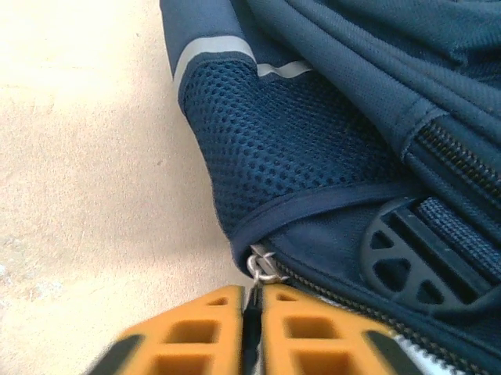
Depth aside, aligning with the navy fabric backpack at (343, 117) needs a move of 0.034 metres to the right and 0.046 metres up.
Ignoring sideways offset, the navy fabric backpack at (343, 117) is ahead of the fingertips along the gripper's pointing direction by 0.041 metres.
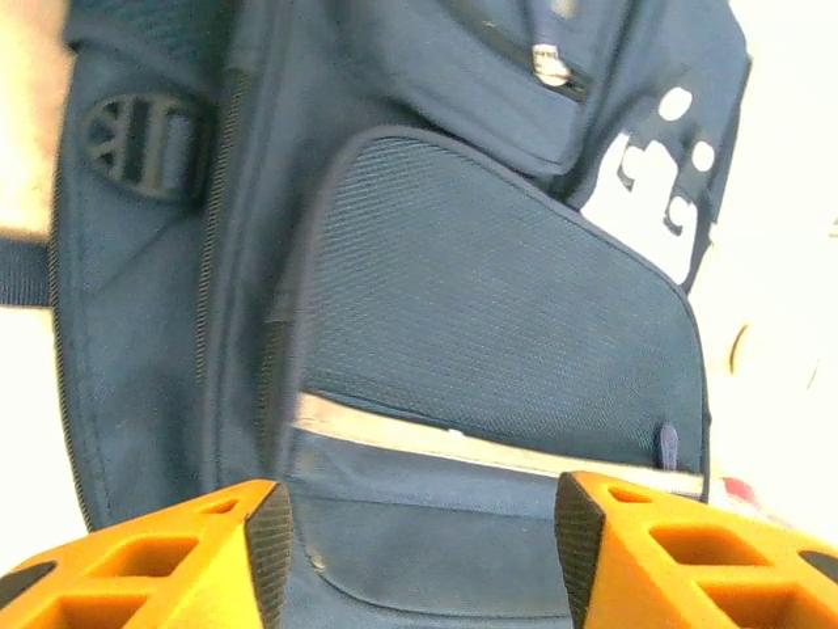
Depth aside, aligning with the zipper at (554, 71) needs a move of 0.056 metres to the right and 0.069 metres up.
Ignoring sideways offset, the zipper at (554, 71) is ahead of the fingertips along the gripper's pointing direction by 0.160 metres.
